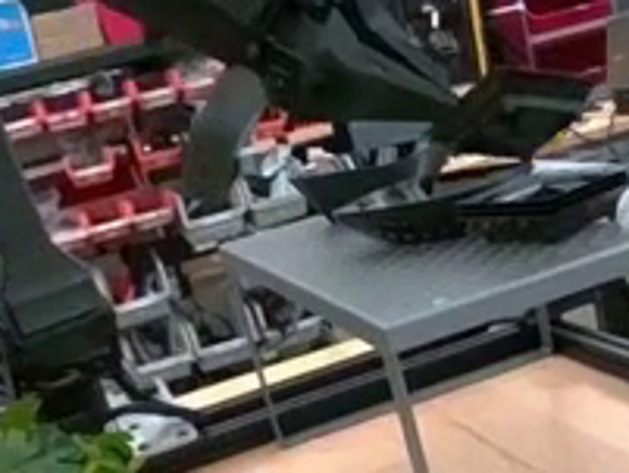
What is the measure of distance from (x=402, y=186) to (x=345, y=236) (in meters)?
0.05

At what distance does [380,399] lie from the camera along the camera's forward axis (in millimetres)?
740

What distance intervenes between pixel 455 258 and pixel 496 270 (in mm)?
38

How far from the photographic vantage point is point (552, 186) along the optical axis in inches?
19.01

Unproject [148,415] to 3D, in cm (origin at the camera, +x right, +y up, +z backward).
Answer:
(-12.1, -13.1, -73.4)

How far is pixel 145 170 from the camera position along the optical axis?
222.2 cm

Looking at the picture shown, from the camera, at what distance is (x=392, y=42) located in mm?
464

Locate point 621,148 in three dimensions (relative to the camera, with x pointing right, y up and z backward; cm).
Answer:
(76.8, 21.4, -258.6)

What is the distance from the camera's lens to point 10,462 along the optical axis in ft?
1.77

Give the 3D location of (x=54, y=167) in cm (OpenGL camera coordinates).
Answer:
(-55.3, 14.2, -219.3)

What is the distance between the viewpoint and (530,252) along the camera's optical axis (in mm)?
454

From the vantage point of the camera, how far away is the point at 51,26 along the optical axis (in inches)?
85.10

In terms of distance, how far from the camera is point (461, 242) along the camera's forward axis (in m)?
0.51

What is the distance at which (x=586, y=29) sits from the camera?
12.863 ft
